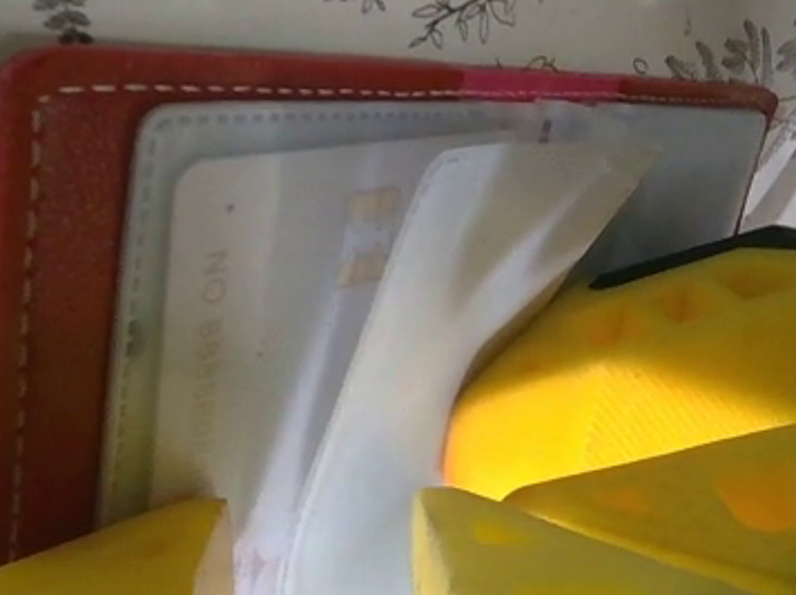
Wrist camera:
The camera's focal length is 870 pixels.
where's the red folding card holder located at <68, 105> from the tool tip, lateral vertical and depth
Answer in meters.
0.022 m left, 0.049 m up, 0.000 m back
